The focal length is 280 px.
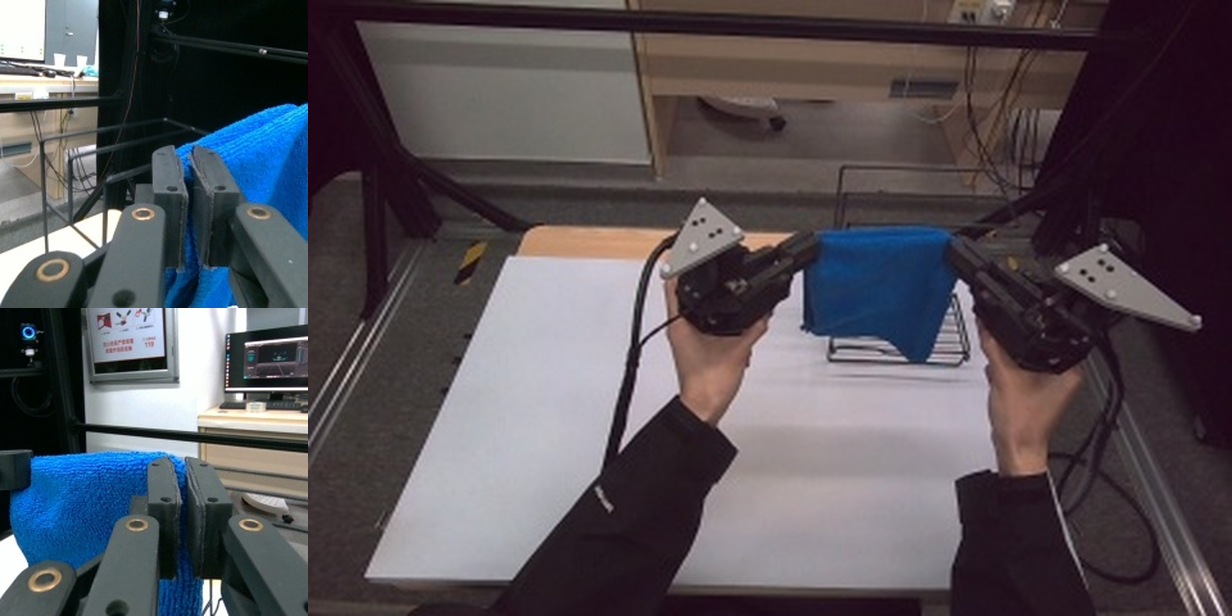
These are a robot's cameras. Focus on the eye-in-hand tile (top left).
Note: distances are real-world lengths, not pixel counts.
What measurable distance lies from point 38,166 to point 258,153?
1811 millimetres

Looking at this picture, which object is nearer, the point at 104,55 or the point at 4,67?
the point at 104,55

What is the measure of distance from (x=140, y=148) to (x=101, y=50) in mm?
533

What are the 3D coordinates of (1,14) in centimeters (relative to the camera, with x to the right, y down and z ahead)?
(-79.1, -72.5, 144.0)

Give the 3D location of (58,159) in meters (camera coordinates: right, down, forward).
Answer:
(-0.559, 0.034, 1.630)

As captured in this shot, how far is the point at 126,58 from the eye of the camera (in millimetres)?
1338

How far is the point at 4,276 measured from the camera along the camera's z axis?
0.450 m

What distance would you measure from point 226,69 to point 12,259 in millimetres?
1067

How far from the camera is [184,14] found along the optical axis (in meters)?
1.284

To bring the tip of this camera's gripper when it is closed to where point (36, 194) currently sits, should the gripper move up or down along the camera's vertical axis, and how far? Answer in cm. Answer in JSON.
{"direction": "down", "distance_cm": 24.6}

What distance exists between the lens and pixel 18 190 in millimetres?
1755

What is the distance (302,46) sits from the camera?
0.981m

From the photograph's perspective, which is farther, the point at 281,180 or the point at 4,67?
the point at 4,67

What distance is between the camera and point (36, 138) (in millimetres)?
1479

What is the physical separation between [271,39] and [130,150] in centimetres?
84.5

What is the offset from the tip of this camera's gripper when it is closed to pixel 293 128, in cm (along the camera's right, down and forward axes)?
(7.4, -2.3, 5.4)

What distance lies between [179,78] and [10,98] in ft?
2.652

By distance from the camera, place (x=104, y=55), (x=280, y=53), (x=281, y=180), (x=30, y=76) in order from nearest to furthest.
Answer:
(x=281, y=180)
(x=280, y=53)
(x=104, y=55)
(x=30, y=76)

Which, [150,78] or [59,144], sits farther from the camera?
[59,144]

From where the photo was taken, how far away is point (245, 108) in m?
1.177

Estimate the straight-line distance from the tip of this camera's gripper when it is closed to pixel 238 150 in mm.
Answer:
41

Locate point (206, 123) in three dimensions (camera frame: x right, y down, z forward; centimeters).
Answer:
(24.9, -14.4, 133.5)

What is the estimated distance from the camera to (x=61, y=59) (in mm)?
1926

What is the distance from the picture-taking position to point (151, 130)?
1552mm

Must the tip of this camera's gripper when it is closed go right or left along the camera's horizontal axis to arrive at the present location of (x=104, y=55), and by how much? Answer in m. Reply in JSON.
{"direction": "left", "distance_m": 0.238}

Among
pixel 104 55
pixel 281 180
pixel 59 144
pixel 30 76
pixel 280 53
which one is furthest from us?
pixel 59 144

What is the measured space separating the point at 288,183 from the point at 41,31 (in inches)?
68.53
